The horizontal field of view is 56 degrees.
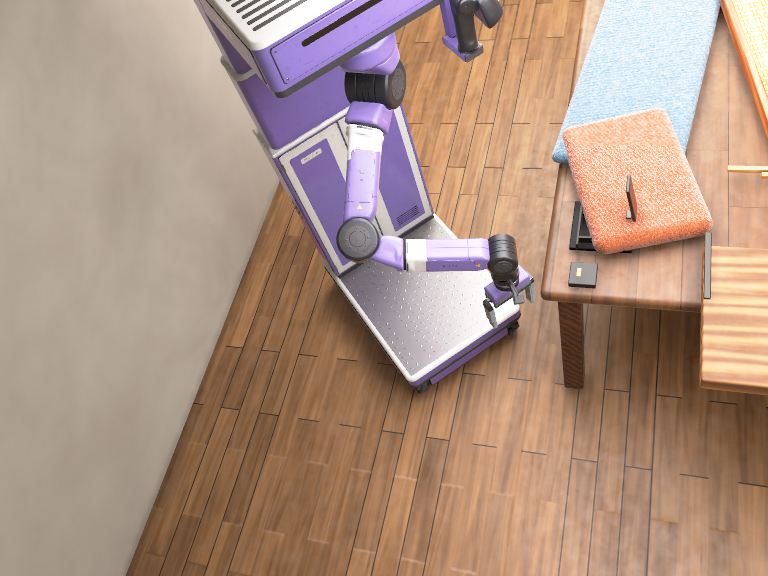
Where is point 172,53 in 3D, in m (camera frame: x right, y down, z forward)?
(-0.816, -0.905, 2.774)

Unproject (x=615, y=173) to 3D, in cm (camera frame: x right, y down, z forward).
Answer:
(71.0, -35.1, 220.4)

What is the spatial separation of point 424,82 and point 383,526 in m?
2.310

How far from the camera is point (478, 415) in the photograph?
8.997ft

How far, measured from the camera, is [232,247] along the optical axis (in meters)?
3.293

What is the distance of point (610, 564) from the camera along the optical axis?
2.356 metres

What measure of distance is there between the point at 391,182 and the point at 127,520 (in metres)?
1.631

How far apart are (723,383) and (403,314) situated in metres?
1.301

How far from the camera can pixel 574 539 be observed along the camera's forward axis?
7.952 feet

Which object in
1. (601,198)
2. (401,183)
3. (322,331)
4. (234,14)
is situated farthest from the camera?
(322,331)

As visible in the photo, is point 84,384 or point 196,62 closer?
point 84,384

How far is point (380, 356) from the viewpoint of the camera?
2.984 meters

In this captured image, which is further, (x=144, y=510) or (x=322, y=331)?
(x=322, y=331)

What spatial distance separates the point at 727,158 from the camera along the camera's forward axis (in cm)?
221.9

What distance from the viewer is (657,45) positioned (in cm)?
248.4

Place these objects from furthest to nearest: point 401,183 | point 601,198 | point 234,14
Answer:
point 401,183 → point 601,198 → point 234,14

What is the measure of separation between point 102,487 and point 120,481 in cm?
9.7

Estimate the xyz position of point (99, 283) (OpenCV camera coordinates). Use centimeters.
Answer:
(-98.4, -1.6, 248.6)

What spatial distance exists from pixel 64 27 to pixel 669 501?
8.189 feet

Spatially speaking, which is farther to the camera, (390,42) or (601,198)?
(601,198)

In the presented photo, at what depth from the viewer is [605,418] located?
2.619m

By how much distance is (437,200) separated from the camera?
335.9cm

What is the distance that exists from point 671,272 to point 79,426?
196.7 cm
